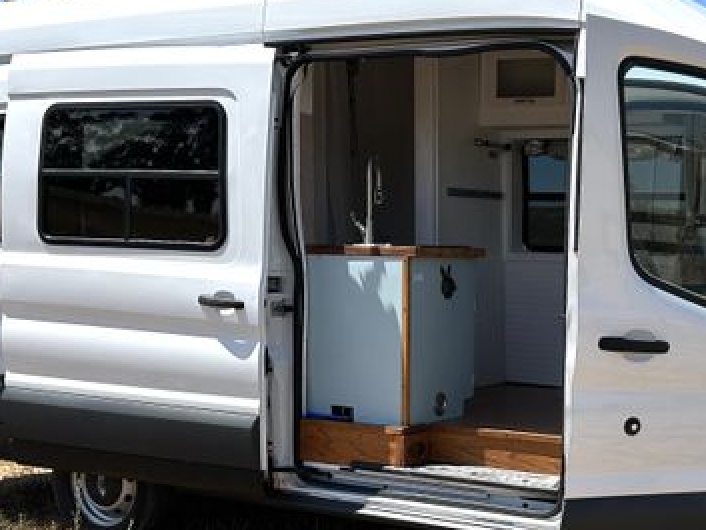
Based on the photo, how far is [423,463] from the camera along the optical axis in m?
5.82

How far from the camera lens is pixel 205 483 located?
5.79m

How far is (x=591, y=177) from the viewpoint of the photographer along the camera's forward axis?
4394 mm

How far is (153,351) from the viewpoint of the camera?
5887 mm

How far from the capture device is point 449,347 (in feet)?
20.2

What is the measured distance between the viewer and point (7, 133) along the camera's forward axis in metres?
6.42

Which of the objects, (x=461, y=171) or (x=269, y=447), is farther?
(x=461, y=171)

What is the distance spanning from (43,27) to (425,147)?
6.84 feet

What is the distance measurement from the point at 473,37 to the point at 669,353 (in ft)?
5.07

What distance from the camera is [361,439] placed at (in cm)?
579

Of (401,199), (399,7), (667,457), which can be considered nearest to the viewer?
(667,457)

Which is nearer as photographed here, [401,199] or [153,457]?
[153,457]

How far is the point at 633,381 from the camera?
4.34 m

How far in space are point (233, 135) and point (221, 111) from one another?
132 millimetres

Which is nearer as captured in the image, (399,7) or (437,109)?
(399,7)

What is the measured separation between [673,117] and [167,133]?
2.50 m

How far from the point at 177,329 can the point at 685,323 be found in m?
2.51

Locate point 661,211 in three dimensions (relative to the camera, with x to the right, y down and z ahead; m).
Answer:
(1.12, -0.20, 4.40)

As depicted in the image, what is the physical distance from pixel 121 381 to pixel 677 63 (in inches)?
120

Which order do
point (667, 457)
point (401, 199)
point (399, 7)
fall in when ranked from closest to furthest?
point (667, 457) → point (399, 7) → point (401, 199)

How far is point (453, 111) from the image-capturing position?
714 cm

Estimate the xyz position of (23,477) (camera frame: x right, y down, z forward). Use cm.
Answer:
(-218, 143, 852)

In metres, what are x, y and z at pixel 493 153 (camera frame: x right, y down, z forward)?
(0.85, -0.68, 7.44)
